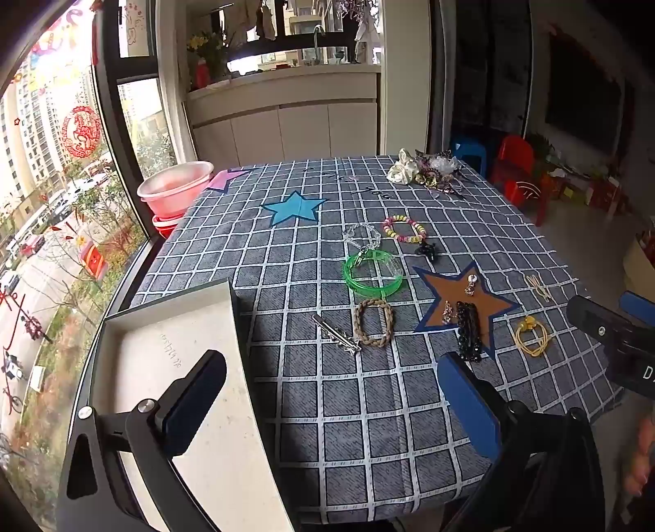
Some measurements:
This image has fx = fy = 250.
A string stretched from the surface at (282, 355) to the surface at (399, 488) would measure 0.177 metres.
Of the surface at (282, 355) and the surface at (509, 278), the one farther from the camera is the surface at (509, 278).
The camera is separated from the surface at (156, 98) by 0.910 metres.
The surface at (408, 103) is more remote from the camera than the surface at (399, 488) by 0.950 metres.
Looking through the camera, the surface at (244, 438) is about 0.188 metres away.
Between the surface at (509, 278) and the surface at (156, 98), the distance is 1.766 metres.
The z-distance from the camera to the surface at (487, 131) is 1.440 metres.
